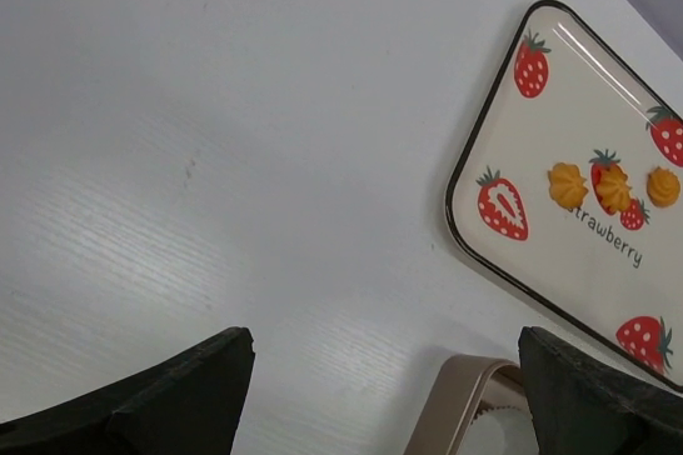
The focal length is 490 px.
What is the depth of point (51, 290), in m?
0.274
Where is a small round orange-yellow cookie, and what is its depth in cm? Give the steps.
Position in the image: (568, 189)
Endpoints: (566, 163), (569, 208)
Size in the image = sqrt((569 - 566)**2 + (208 - 163)**2) = 45 px
Actual size ~ 4.1 cm
Depth = focal length * actual size / size in the image = 490 * 4.1 / 45 = 44.6 cm
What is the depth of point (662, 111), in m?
0.507
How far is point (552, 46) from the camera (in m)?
0.452
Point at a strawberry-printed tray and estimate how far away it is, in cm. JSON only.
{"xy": [632, 263], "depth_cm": 48.0}
